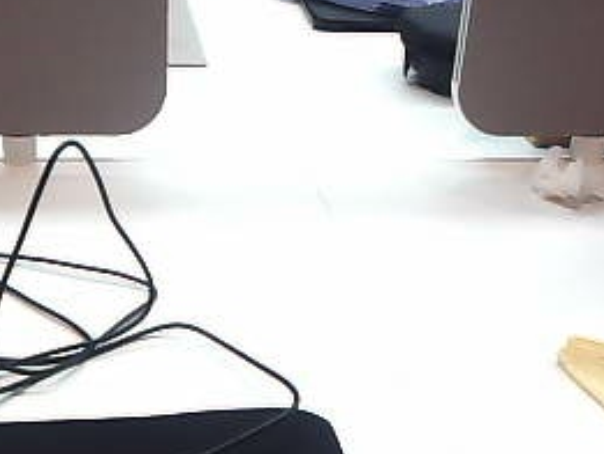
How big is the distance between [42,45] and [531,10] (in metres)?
0.32

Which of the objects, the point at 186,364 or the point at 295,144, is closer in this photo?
the point at 186,364

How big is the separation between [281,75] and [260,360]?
1.716ft

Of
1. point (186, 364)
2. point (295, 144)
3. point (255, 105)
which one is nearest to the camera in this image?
point (186, 364)

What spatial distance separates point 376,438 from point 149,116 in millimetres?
347

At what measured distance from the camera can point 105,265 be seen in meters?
0.57

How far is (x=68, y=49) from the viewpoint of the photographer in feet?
2.23

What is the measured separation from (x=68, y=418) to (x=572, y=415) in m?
0.21

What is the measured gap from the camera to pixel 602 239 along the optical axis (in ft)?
2.12

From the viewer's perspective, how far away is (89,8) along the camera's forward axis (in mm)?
670

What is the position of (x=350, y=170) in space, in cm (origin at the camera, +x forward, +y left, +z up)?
(73.5, -3.3, 3.9)

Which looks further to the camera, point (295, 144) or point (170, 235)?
point (295, 144)

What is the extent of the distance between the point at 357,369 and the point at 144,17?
1.005 ft

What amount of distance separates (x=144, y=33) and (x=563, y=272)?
29.9 cm

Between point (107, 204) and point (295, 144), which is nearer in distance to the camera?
point (107, 204)

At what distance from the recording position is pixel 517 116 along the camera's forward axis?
0.75 metres

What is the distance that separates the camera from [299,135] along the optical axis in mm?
802

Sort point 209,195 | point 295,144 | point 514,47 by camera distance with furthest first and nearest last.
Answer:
point 295,144, point 514,47, point 209,195

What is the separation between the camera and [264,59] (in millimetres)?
1020

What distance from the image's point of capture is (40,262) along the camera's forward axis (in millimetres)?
567

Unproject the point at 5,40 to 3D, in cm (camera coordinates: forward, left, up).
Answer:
(67.1, 19.1, 12.0)

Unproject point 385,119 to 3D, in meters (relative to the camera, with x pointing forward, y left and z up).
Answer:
(0.852, -0.065, 0.085)

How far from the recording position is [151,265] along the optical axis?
573 mm
